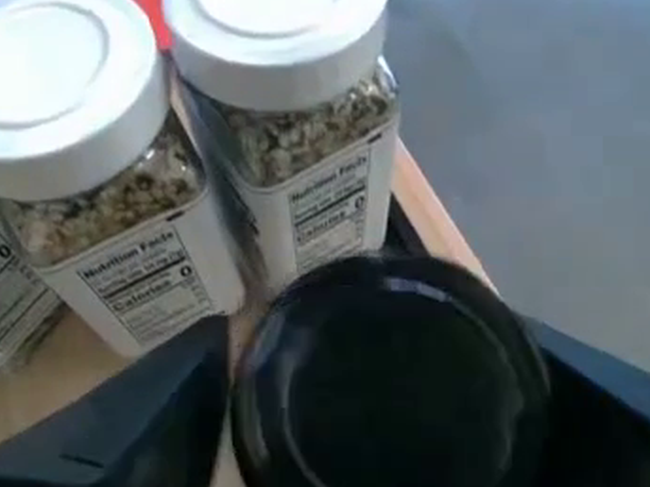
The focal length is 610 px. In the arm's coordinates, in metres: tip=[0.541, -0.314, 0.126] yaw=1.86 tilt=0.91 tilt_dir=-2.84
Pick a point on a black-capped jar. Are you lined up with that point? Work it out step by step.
Black-capped jar: pixel (386, 404)
Going straight down, the gripper lands at: (370, 339)
Gap right in the image ≈ 0.000 m
Gap up in the image ≈ -0.019 m
Image right, in the arm's axes = (cos(yaw), sin(yaw)) = (cos(1.86), sin(1.86)) = (-0.285, 0.958)
Image up, in the arm's axes = (-sin(yaw), cos(yaw)) = (-0.958, -0.285)
Move = gap right × image right + gap up × image up = 0.000 × (-0.285, 0.958) + (-0.019) × (-0.958, -0.285) = (0.018, 0.005) m
New position = tip + move = (0.541, -0.314) + (0.018, 0.005) = (0.559, -0.309) m
Length of the move = √(0.018² + 0.005²) = 0.019 m
Lined up (within 0.02 m)? 0.019 < 0.02, so yes
